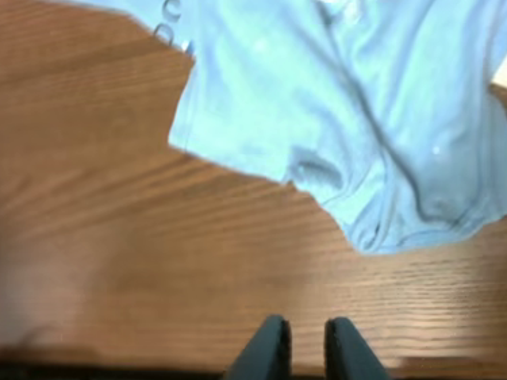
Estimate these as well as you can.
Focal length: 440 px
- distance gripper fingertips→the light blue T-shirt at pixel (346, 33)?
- 23.3 centimetres.
